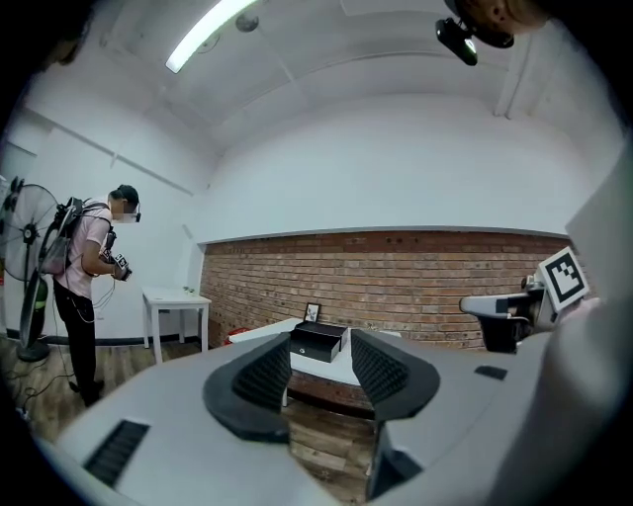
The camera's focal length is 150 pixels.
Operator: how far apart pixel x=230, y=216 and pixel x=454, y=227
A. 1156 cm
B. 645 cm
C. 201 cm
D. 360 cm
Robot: C
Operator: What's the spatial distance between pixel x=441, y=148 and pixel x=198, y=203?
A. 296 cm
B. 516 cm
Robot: A
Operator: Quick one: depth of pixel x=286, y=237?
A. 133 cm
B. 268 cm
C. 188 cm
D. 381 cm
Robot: A
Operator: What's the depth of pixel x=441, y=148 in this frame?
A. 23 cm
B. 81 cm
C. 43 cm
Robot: B
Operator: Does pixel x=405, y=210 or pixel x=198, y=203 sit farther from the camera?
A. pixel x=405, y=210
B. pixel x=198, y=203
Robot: B
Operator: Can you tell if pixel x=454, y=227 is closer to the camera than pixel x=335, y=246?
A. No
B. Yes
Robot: B
